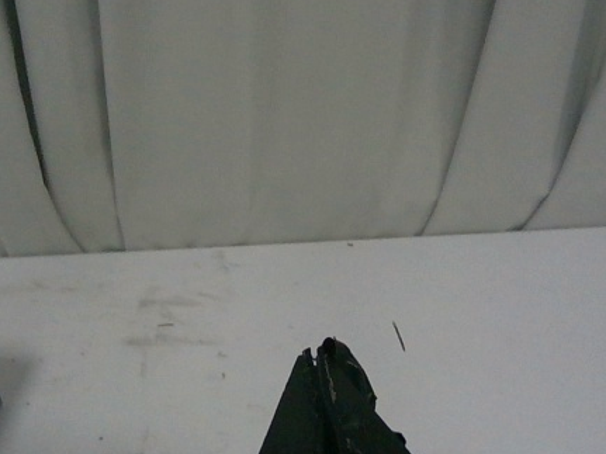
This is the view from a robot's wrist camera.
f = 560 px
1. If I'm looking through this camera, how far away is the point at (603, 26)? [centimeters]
Maybe 52.8 centimeters.
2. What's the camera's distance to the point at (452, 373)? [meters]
Somewhere near 0.468 meters.
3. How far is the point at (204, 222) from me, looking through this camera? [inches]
Maybe 23.5 inches.
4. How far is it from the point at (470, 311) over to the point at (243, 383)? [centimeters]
About 22.8 centimeters apart.
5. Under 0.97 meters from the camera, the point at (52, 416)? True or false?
True
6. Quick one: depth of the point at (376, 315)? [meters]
0.530 meters from the camera.
